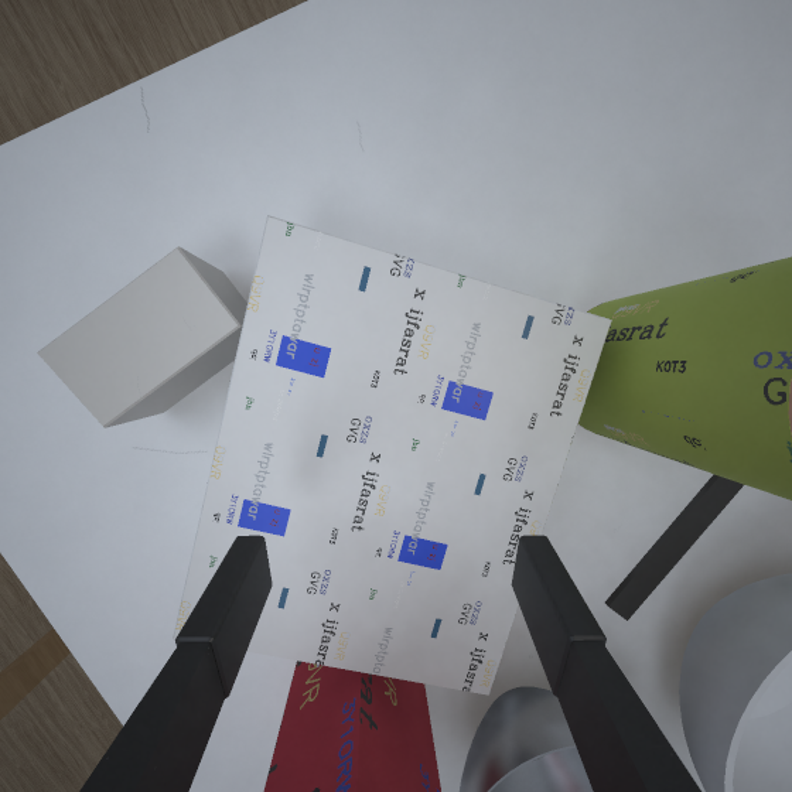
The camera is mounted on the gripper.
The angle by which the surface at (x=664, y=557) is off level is 0°.
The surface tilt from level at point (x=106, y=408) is 0°.
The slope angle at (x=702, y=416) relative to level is 90°.
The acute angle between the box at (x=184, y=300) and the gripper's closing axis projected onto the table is 36°.
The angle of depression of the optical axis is 82°.
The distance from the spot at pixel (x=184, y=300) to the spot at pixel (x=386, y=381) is 84 mm.
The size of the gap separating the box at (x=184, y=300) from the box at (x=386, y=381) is 4 mm.
